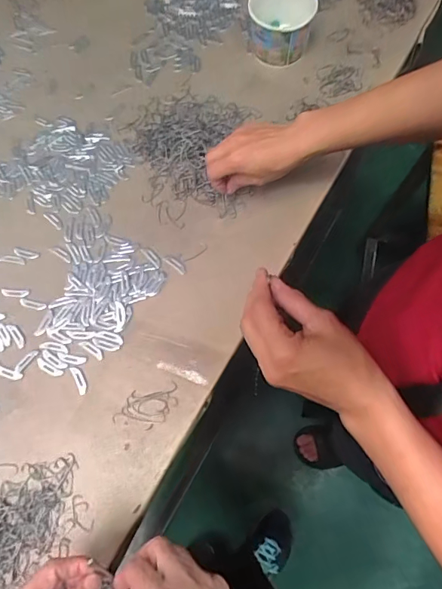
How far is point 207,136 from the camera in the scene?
616 millimetres

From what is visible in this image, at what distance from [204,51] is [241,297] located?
0.400 m

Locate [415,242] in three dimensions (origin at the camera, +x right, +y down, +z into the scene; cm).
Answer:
(55.3, -14.8, 127.6)

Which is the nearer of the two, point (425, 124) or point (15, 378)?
point (425, 124)

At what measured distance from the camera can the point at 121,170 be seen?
61.5 centimetres

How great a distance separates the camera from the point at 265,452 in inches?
47.60

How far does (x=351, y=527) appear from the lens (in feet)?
3.751

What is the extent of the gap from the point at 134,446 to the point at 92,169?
0.371 m

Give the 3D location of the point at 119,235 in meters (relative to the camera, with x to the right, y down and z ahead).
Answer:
(-0.133, -0.077, 0.586)

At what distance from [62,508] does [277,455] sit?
32.12 inches

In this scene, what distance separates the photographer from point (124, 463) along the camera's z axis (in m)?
0.497

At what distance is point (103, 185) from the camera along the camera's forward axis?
60.9 centimetres

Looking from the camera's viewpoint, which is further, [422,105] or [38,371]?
[38,371]

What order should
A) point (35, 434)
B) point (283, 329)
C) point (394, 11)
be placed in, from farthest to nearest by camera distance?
1. point (394, 11)
2. point (35, 434)
3. point (283, 329)

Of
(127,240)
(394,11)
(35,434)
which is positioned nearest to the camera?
(35,434)

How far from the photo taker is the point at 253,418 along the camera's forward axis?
1.233 m

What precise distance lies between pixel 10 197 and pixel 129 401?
329 mm

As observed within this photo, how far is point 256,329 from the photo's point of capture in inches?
13.32

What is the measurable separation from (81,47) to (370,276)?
90.8 cm

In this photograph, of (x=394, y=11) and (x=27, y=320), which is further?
(x=394, y=11)

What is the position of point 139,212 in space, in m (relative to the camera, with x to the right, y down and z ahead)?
(-0.109, -0.110, 0.598)

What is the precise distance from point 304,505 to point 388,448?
3.089 ft

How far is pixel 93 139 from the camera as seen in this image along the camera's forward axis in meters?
0.632
